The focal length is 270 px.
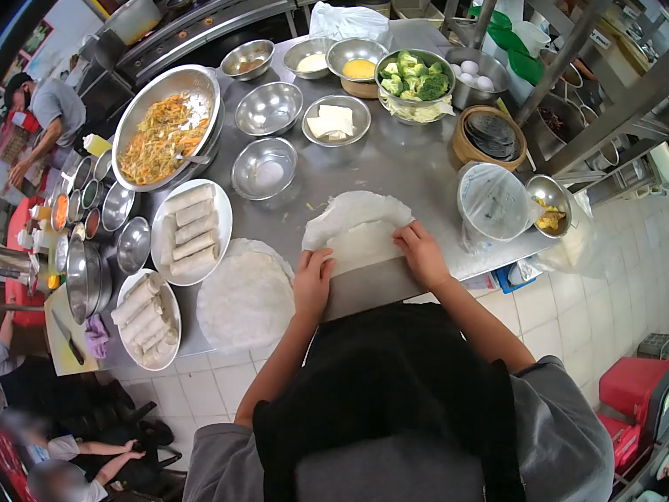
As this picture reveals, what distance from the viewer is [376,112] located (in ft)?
2.093

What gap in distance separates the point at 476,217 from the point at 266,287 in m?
0.454

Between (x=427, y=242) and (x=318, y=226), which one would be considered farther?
(x=318, y=226)

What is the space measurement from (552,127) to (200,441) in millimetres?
990

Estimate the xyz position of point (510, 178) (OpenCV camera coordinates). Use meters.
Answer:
(0.374, -0.162, 0.478)

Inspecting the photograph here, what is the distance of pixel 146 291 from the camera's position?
1.596 feet

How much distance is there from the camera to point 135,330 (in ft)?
1.657

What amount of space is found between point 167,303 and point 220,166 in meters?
0.372

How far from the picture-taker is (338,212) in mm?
565

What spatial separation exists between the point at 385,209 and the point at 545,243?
419 millimetres

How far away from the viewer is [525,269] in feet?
2.318

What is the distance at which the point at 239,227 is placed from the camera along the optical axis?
622mm

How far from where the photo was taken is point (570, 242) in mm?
570

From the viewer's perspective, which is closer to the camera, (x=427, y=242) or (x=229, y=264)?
(x=427, y=242)

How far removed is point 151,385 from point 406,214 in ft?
6.475

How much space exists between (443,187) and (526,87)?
389 mm

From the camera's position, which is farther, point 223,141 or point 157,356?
point 223,141

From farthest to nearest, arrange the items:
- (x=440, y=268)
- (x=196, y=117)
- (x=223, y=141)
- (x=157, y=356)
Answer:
(x=223, y=141) → (x=196, y=117) → (x=157, y=356) → (x=440, y=268)

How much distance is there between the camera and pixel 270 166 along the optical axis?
0.592 meters

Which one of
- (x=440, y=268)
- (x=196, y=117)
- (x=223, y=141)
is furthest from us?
(x=223, y=141)

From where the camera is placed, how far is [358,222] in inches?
22.00

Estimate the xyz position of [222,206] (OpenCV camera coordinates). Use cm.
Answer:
(-25.3, -10.1, 57.1)

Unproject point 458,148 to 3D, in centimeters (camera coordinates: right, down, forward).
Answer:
(28.4, -24.2, 55.2)
